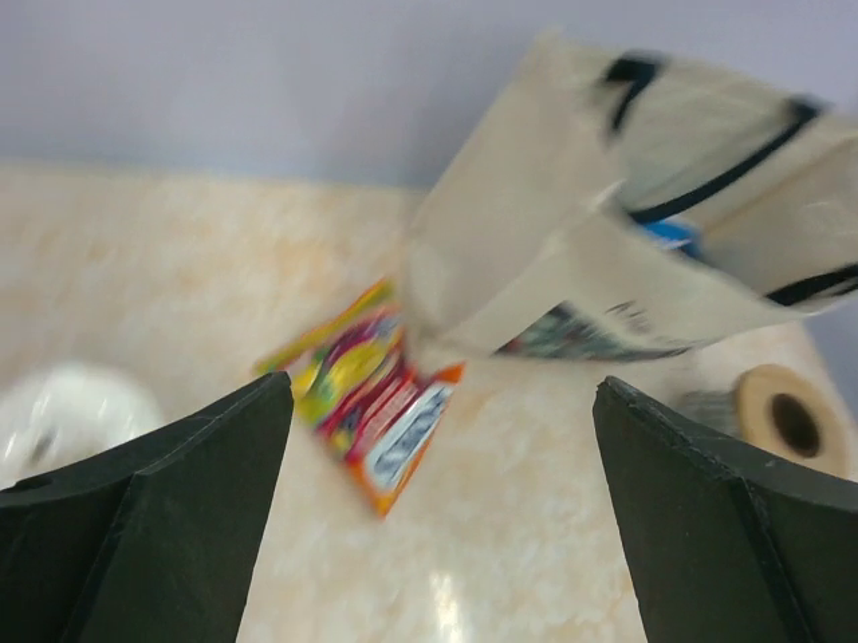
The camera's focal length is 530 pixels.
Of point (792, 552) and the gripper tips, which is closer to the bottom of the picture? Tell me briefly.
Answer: Point (792, 552) is nearer the bottom of the picture than the gripper tips.
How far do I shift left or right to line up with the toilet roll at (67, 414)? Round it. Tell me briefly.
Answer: Approximately 19 cm left.
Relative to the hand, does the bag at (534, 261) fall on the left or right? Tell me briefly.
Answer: Should be right.
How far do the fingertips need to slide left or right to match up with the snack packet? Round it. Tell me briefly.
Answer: 6 cm left to line up with the snack packet.
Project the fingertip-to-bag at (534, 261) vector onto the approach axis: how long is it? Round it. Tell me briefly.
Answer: Something like 17 cm.
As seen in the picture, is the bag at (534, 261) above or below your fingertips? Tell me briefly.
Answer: In the picture, the bag at (534, 261) is above the fingertips.
